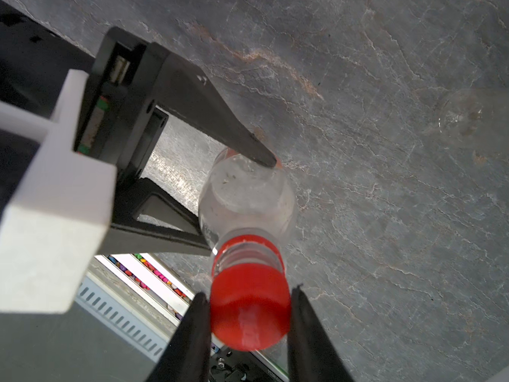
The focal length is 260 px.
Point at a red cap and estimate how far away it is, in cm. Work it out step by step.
Location: (250, 289)
Edges: (210, 307), (290, 307)
Size in the image = 290 - 210 = 80 px
Real size: about 2.8 cm
Distance from the camera = focal length * real size / size in the image = 260 * 2.8 / 80 = 9.1 cm
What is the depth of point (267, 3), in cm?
28.9
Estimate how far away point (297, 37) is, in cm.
29.7
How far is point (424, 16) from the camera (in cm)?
29.3
